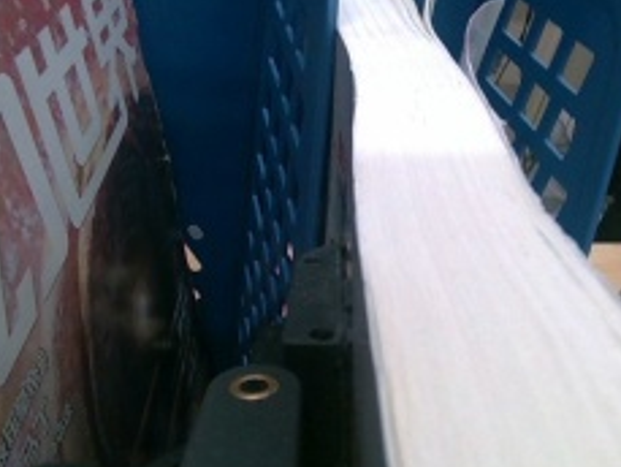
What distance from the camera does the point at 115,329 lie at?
159 millimetres

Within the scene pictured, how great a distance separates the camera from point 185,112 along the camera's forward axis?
0.733 feet

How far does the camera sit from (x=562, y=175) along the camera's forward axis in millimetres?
177

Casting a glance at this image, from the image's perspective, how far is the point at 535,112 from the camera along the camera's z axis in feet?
0.64

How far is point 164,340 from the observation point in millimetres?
212

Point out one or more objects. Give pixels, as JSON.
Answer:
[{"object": "thick white-paged magazine", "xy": [494, 329]}]

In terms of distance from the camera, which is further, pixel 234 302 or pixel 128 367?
pixel 234 302

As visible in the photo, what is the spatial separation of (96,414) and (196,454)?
9.0 cm

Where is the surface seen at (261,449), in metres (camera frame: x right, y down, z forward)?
(-0.005, 0.024, 0.063)

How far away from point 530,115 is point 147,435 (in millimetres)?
164

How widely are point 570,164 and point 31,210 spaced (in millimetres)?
145

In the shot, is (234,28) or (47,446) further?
(234,28)

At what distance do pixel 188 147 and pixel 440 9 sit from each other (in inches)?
4.28

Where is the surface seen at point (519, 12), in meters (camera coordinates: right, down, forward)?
(0.072, -0.076, 0.201)

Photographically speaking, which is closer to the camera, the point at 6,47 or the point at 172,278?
the point at 6,47

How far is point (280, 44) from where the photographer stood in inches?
7.04

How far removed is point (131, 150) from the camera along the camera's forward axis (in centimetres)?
18.1

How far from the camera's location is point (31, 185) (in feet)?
0.38
